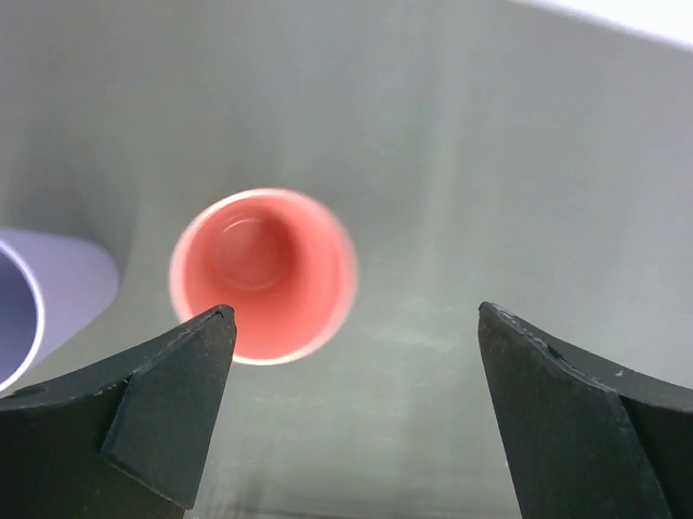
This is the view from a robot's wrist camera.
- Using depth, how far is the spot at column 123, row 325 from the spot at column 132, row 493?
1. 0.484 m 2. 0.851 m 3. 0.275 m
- 3
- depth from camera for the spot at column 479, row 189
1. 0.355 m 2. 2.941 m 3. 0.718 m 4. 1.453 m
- 1
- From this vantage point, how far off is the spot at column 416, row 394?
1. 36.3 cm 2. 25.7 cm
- 1
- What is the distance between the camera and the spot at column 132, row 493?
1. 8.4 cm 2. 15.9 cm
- 1
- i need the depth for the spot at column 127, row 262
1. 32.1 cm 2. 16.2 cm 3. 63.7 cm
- 1
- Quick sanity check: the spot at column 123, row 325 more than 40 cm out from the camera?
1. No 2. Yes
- 1
